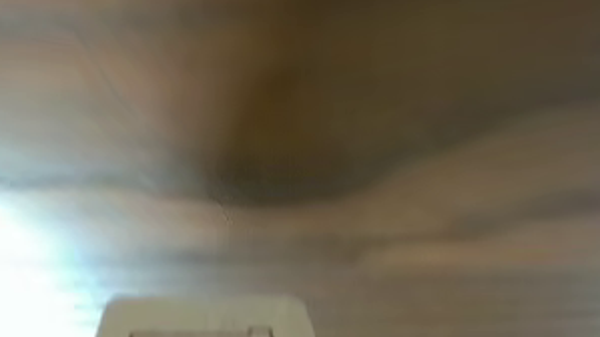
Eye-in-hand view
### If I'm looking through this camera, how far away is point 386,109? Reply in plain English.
Point 386,109 has a depth from the camera of 12.9 centimetres.

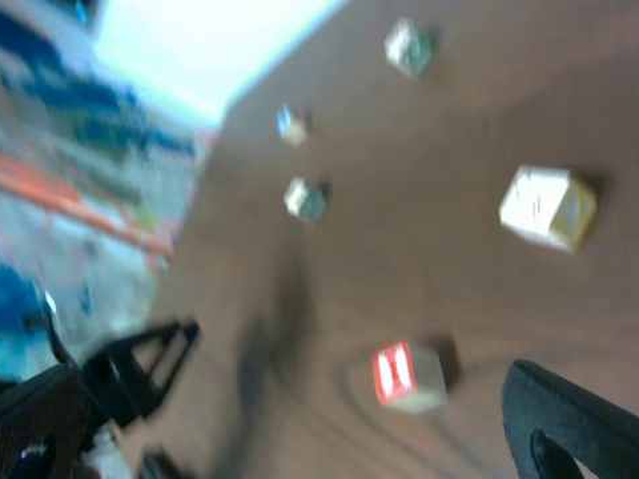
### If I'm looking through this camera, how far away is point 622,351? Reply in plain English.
Point 622,351 has a depth from the camera of 20.1 centimetres.

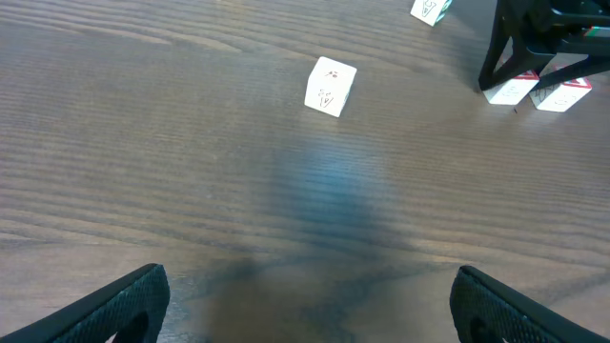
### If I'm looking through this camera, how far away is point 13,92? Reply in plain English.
Point 13,92 has a depth from the camera of 22.4 centimetres.

